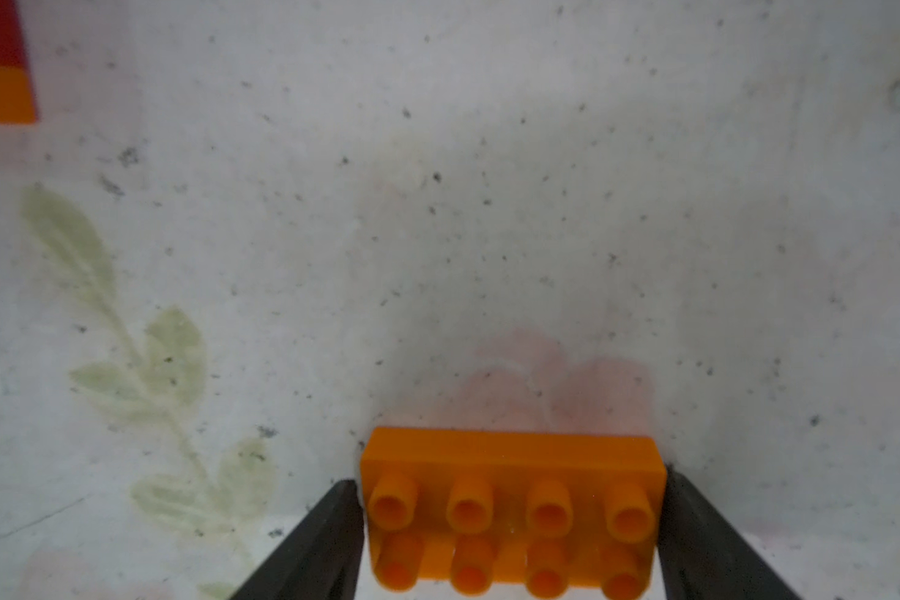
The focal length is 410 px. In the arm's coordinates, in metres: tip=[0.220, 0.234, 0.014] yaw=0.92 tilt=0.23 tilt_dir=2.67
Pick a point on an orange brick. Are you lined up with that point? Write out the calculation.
Orange brick: pixel (513, 453)
Spot straight below the gripper: (506, 500)
Error right in the picture ≈ 0.001 m
Error up in the picture ≈ 0.015 m
Picture right, in the arm's axes = (cos(yaw), sin(yaw)) = (cos(0.92), sin(0.92)) = (0.606, 0.796)
Picture up, in the arm's axes = (-sin(yaw), cos(yaw)) = (-0.796, 0.606)
Move = error right × picture right + error up × picture up = 0.001 × (0.606, 0.796) + 0.015 × (-0.796, 0.606) = (-0.011, 0.010) m
New position = tip + move = (0.220, 0.234) + (-0.011, 0.010) = (0.209, 0.244) m
Distance to move = √((-0.011)² + 0.010²) = 0.015 m
Lined up (within 0.02 m)? 0.015 < 0.02, so yes
